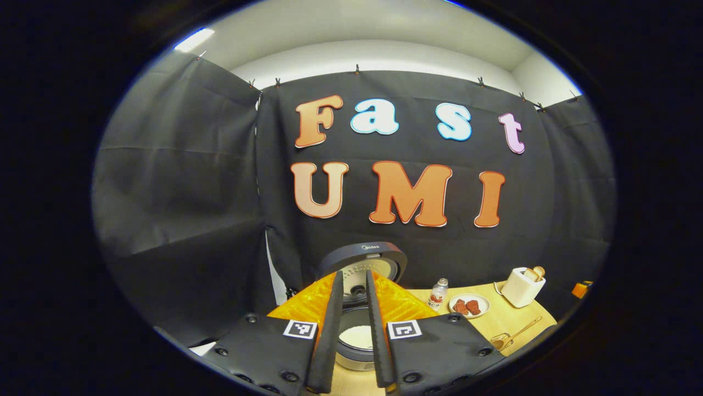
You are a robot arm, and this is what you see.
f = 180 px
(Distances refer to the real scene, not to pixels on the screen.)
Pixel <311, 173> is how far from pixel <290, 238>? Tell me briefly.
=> Roughly 18.8 inches in a straight line.
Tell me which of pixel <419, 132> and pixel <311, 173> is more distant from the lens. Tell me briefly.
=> I'd go with pixel <311, 173>.
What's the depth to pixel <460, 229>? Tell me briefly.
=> 28.2 inches, roughly.
